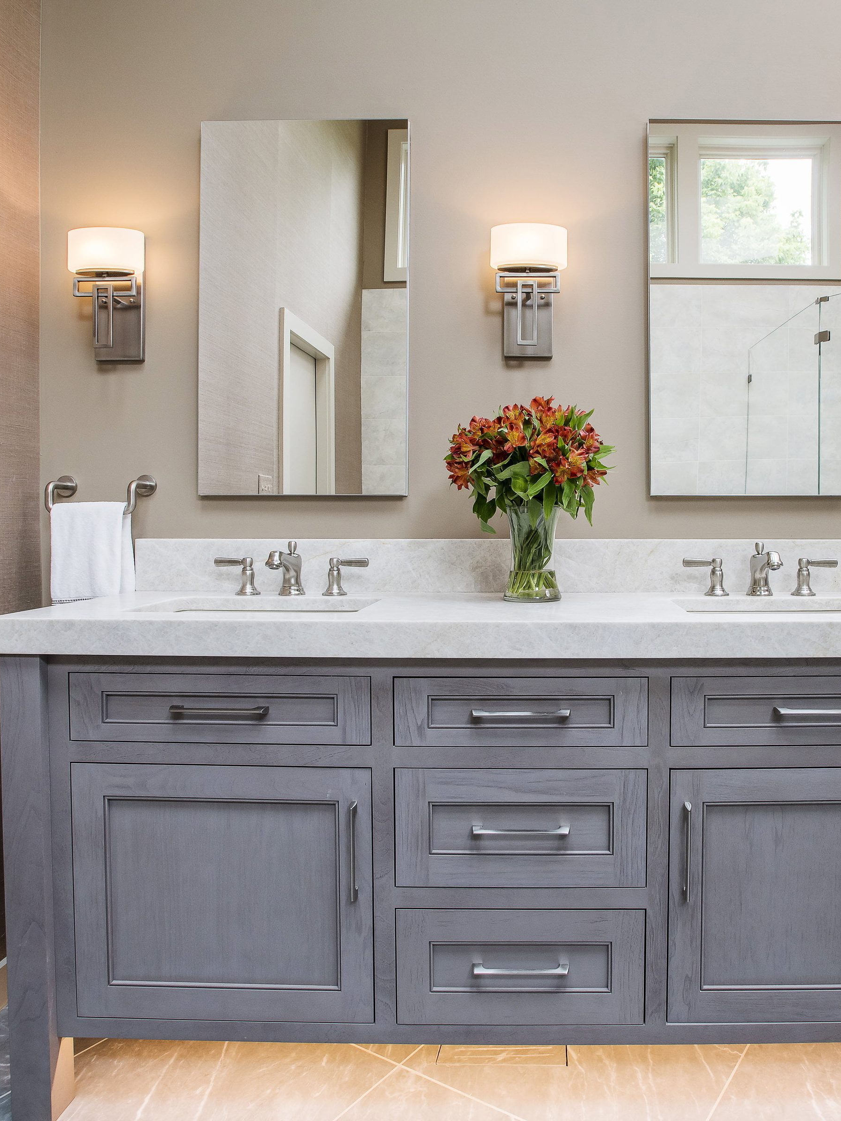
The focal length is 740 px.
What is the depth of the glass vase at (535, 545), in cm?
162.0
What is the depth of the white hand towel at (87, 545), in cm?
170.4
